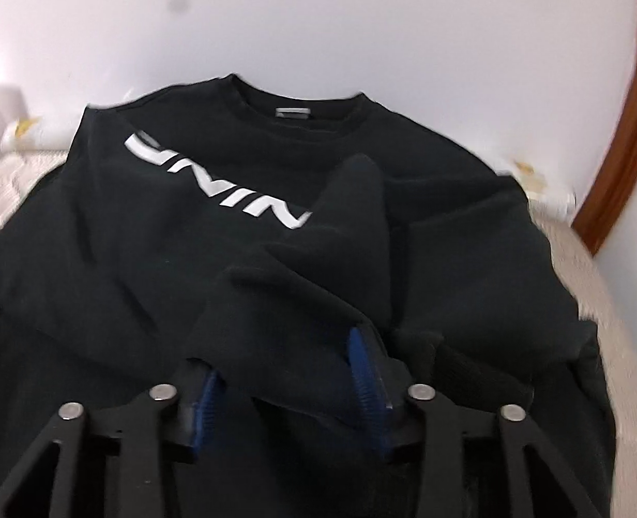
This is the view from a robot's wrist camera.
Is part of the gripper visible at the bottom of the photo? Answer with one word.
Yes
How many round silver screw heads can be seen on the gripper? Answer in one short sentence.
There are four round silver screw heads on the gripper.
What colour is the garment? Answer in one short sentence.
The garment is black.
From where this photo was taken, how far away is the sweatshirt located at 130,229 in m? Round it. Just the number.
0.23
